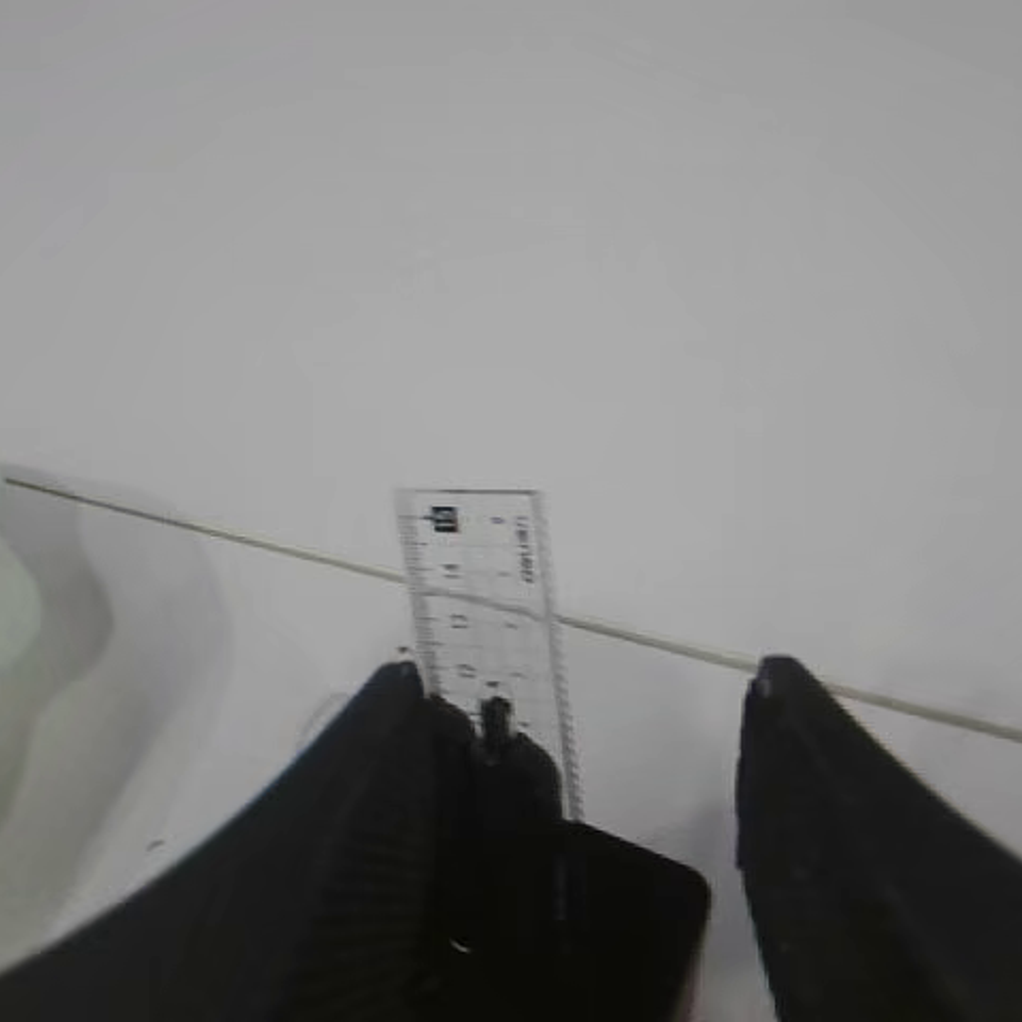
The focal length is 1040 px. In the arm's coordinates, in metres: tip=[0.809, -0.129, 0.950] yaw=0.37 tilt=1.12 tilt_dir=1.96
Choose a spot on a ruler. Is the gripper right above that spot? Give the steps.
Ruler: pixel (490, 631)
Spot straight below the gripper: (590, 915)
Gap right in the image: about -0.016 m
Gap up in the image: about 0.038 m
Image right, in the arm's axes = (cos(yaw), sin(yaw)) = (cos(0.37), sin(0.37)) = (0.932, 0.362)
Image up, in the arm's axes = (-sin(yaw), cos(yaw)) = (-0.362, 0.932)
Move = gap right * image right + gap up * image up = -0.016 * (0.932, 0.362) + 0.038 * (-0.362, 0.932) = (-0.029, 0.030) m
New position = tip + move = (0.809, -0.129) + (-0.029, 0.030) = (0.780, -0.099) m
Length of the move = sqrt((-0.029)^2 + 0.030^2) = 0.042 m
Lined up (within 0.02 m)? 0.042 >= 0.02, so no
